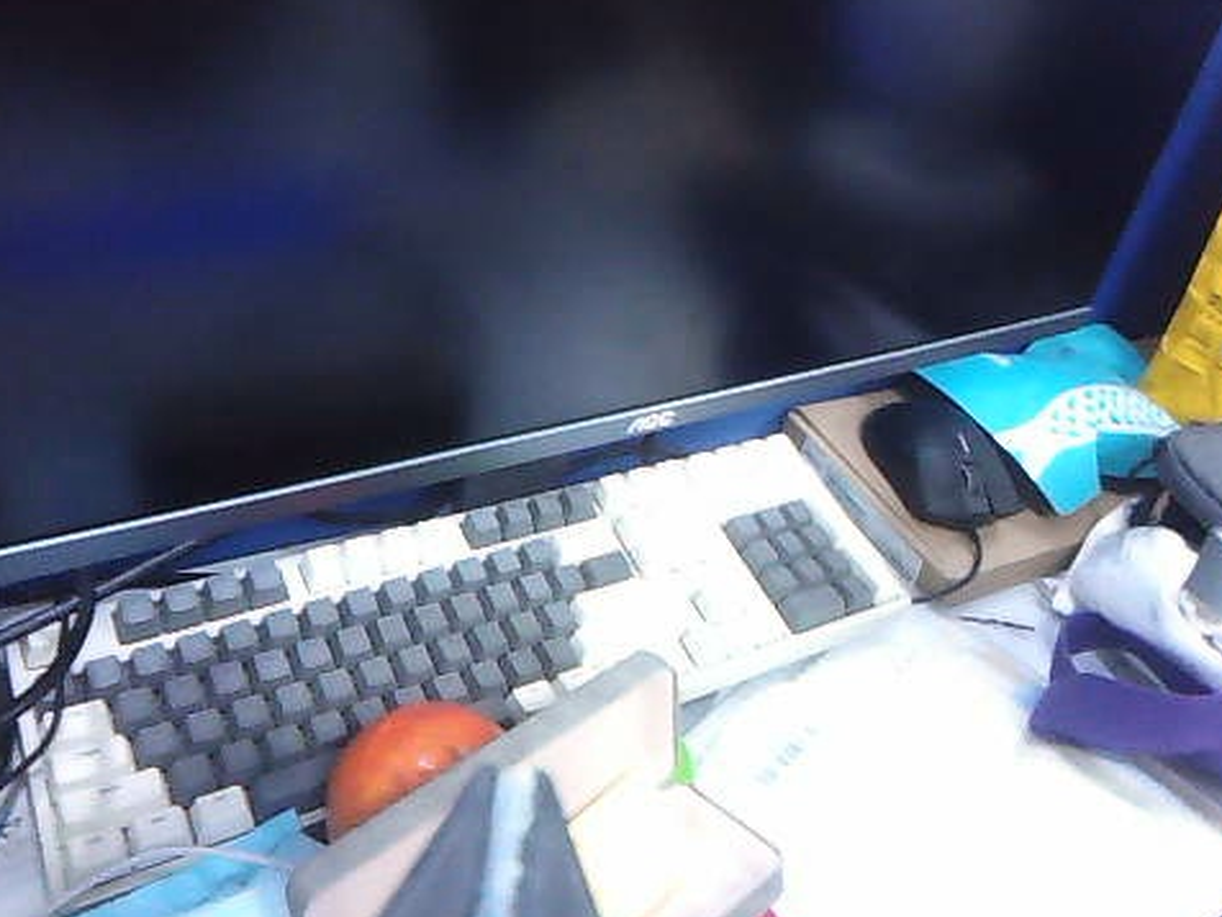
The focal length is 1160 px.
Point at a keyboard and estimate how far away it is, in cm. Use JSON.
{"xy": [219, 687], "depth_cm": 51.8}
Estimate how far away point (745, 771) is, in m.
0.58
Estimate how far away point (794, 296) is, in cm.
52.6
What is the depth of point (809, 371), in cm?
56.6
